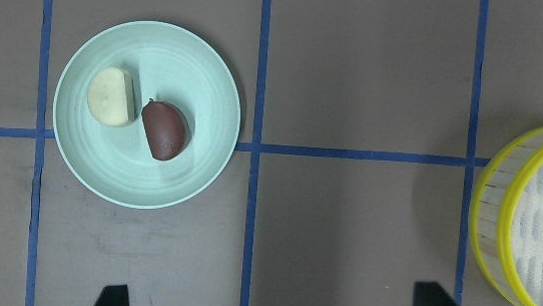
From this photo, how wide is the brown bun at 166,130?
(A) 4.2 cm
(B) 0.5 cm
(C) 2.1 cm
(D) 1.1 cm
A
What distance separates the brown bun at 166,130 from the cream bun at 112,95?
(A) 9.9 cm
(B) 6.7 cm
B
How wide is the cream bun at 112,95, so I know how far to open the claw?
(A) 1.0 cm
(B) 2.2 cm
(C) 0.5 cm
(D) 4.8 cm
D
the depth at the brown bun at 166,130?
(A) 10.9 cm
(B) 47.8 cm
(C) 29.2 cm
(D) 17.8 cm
B
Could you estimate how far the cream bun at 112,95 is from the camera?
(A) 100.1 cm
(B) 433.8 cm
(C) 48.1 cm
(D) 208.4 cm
C
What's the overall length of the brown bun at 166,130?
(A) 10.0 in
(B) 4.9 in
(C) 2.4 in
C
